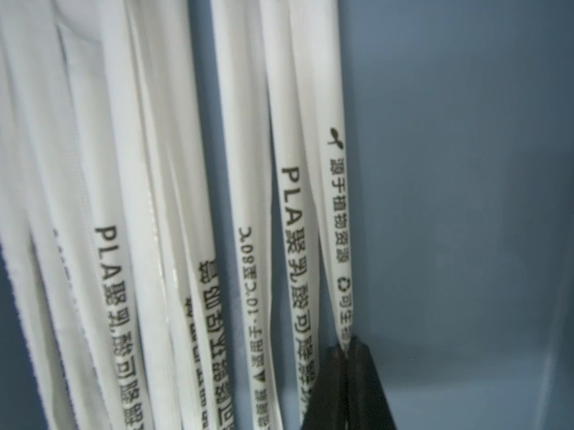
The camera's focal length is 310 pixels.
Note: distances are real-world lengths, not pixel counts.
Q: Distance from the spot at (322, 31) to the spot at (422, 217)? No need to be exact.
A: 5 cm
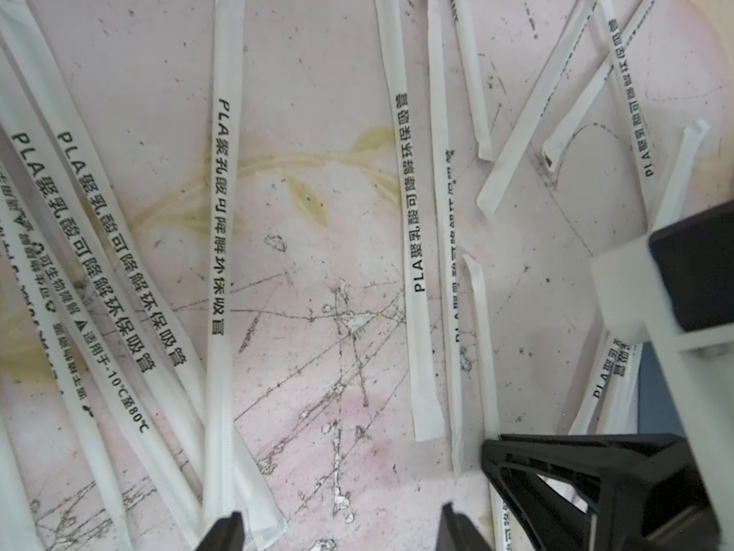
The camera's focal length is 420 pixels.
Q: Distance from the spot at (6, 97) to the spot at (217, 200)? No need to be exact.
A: 8 cm
